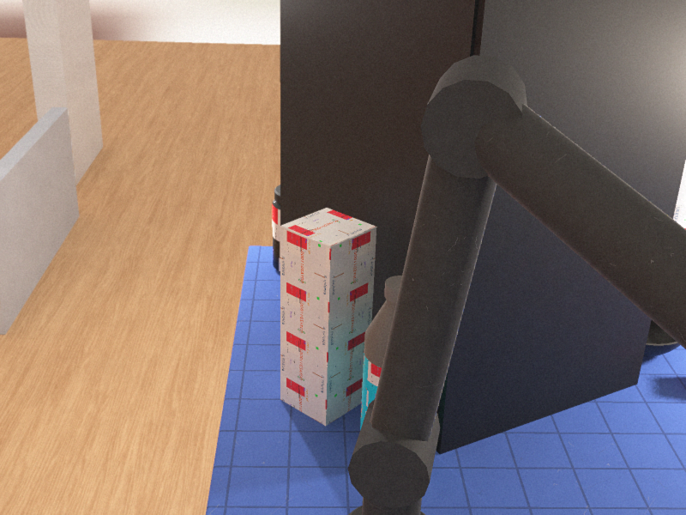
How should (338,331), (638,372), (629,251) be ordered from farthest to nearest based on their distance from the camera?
(638,372)
(338,331)
(629,251)

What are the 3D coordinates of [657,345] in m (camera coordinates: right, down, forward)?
(0.356, 0.100, 0.975)

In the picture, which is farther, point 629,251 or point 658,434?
point 658,434

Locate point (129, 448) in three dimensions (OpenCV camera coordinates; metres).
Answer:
(-0.454, 0.405, 1.825)

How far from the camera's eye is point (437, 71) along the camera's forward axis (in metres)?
0.72

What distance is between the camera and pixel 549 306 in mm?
836

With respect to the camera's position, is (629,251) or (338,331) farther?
(338,331)

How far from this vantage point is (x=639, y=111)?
2.585ft

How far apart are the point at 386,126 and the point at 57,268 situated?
197.5 cm

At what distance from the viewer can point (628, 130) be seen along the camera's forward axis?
79.2cm

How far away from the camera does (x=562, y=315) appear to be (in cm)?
85.1

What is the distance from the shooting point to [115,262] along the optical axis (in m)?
2.61

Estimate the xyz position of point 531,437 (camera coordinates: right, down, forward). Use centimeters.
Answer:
(19.1, 18.2, 87.2)

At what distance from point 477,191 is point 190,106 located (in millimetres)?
3737

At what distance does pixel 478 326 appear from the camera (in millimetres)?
797

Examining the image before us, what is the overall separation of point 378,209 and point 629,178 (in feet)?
0.79

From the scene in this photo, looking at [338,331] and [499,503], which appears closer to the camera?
[499,503]

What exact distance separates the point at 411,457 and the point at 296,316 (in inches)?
10.46

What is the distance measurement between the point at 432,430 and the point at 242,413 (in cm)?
29.3

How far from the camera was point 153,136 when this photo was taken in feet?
12.13

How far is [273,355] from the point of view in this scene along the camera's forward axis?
3.263 ft

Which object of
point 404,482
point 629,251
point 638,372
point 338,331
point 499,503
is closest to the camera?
point 629,251

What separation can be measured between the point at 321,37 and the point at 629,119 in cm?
31.9
